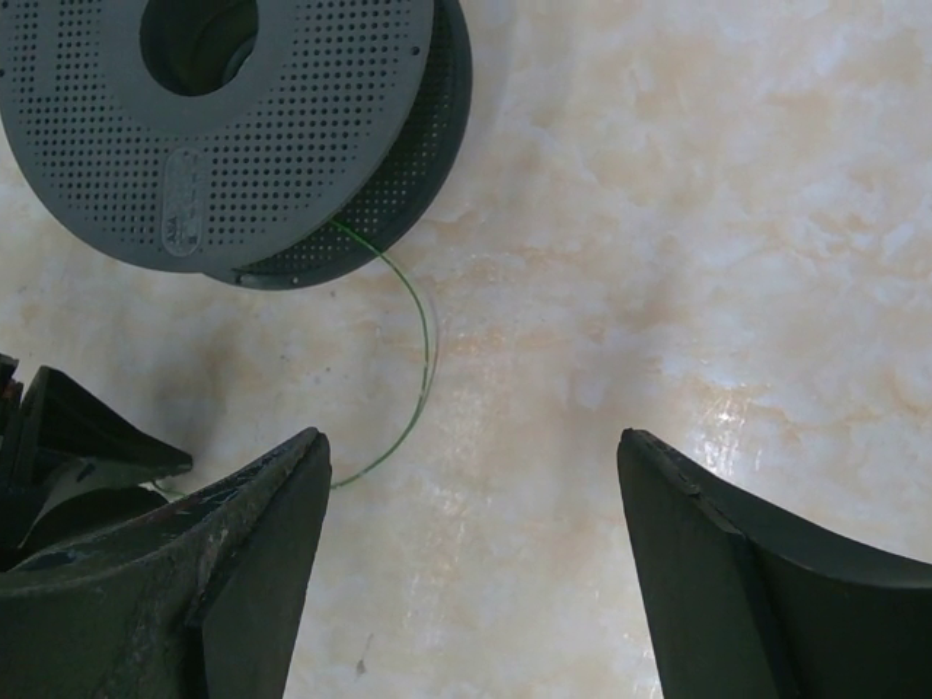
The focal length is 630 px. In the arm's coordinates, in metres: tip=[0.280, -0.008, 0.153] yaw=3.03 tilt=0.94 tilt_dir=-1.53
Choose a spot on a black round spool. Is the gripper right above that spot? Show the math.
Black round spool: at (204, 115)
Going straight down, the gripper lands at: (544, 417)
Offset right in the picture ≈ -0.128 m
Offset up in the picture ≈ 0.120 m
Picture right, in the arm's axes = (cos(yaw), sin(yaw)) = (cos(3.03), sin(3.03)) = (-0.994, 0.111)
Picture up, in the arm's axes = (-sin(yaw), cos(yaw)) = (-0.111, -0.994)
Move = offset right × picture right + offset up × picture up = -0.128 × (-0.994, 0.111) + 0.120 × (-0.111, -0.994) = (0.114, -0.133) m
Target = tip + move = (0.280, -0.008) + (0.114, -0.133) = (0.394, -0.141) m
Length of the move = √(0.114² + (-0.133)²) = 0.175 m
Lined up (within 0.02 m)? 0.175 ≥ 0.02, so no
